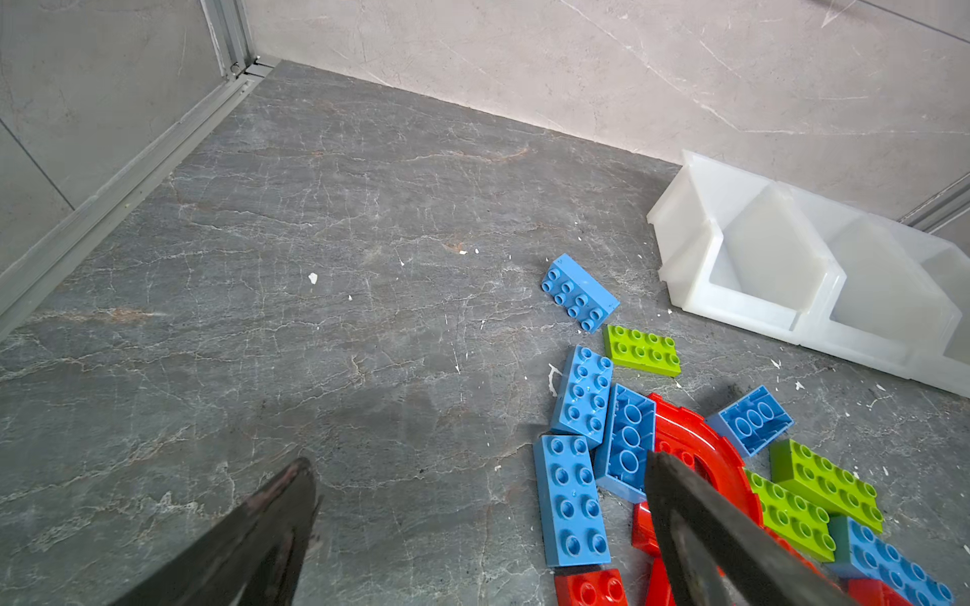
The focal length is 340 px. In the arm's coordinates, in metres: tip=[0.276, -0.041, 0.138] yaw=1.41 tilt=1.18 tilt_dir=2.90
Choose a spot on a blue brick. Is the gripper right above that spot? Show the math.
Blue brick: pixel (574, 531)
Going straight down, the gripper lands at: (433, 542)
Offset right in the image ≈ 0.077 m
Offset up in the image ≈ 0.004 m
Image right, in the arm's axes = (cos(yaw), sin(yaw)) = (cos(1.41), sin(1.41)) = (0.160, 0.987)
Image up, in the arm's axes = (-sin(yaw), cos(yaw)) = (-0.987, 0.160)
Move = offset right × image right + offset up × image up = 0.077 × (0.160, 0.987) + 0.004 × (-0.987, 0.160) = (0.008, 0.077) m
Goal = tip + move = (0.276, -0.041) + (0.008, 0.077) = (0.284, 0.036) m
Distance to move = √(0.008² + 0.077²) = 0.077 m
Lined up (within 0.02 m)? 0.077 ≥ 0.02, so no
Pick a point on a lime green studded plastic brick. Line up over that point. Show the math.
Lime green studded plastic brick: pixel (803, 472)
Going straight down, the gripper lands at: (433, 542)
Offset right in the image ≈ 0.268 m
Offset up in the image ≈ 0.042 m
Image right, in the arm's axes = (cos(yaw), sin(yaw)) = (cos(1.41), sin(1.41)) = (0.160, 0.987)
Image up, in the arm's axes = (-sin(yaw), cos(yaw)) = (-0.987, 0.160)
Move = offset right × image right + offset up × image up = 0.268 × (0.160, 0.987) + 0.042 × (-0.987, 0.160) = (0.001, 0.271) m
Goal = tip + move = (0.276, -0.041) + (0.001, 0.271) = (0.277, 0.230) m
Distance to move = √(0.001² + 0.271²) = 0.271 m
Lined up before the move (within 0.02 m)? 0.271 ≥ 0.02, so no
